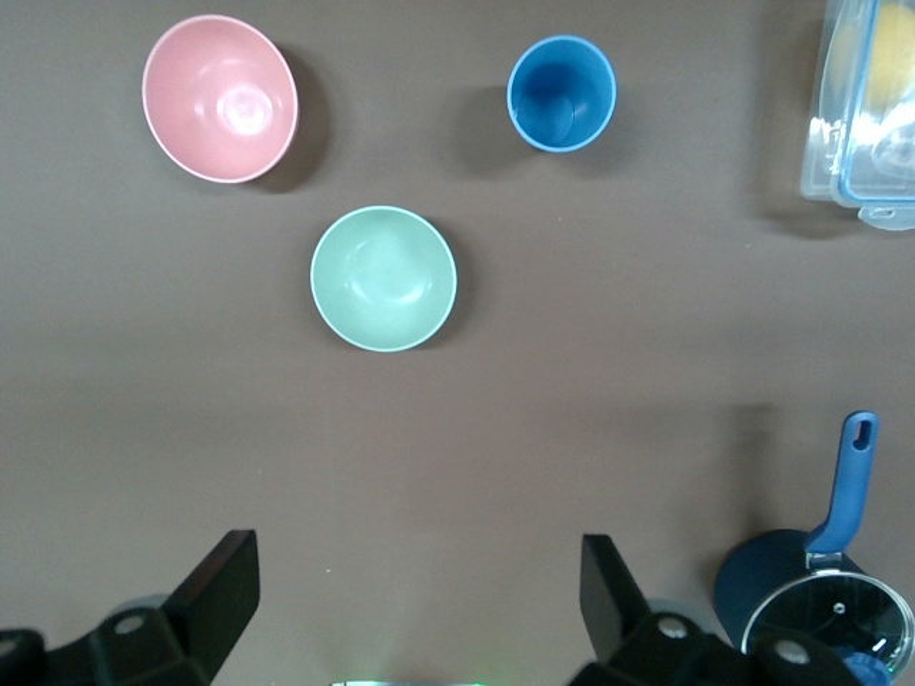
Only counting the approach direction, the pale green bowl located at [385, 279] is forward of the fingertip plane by 40.8 centimeters.
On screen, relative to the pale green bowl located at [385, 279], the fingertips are lower.
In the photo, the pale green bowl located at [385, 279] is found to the left of the gripper.
